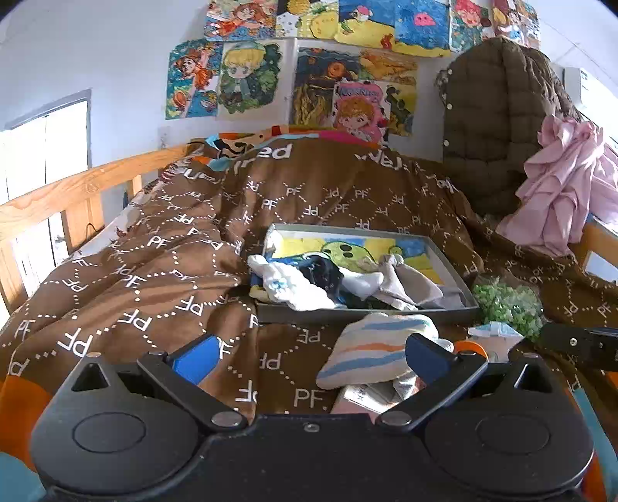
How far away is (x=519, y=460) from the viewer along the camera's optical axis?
1.42 inches

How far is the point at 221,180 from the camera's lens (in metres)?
0.767

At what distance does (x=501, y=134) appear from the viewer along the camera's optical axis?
71.1 cm

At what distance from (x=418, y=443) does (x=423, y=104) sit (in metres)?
1.362

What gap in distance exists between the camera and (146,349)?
0.786ft

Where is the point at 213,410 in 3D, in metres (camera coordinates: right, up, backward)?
(-0.024, -0.035, -0.061)

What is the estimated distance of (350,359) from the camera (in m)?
0.271

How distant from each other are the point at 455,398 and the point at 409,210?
695 mm

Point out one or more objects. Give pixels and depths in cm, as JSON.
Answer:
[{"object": "striped sock", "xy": [371, 353], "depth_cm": 26.3}, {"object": "brown bedcover", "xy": [135, 278], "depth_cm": 29.5}]

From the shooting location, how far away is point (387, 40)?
0.940 meters

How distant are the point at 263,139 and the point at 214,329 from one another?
0.927 metres

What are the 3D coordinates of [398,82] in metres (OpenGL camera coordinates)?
(0.376, 0.799, -1.036)

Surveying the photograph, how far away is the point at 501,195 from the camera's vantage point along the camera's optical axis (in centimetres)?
74.6

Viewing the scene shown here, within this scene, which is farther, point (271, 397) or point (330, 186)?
point (330, 186)

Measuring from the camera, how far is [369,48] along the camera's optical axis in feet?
3.164

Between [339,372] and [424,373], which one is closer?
[424,373]

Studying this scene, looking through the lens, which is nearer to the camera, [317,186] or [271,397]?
[271,397]

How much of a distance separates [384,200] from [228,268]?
1.461ft
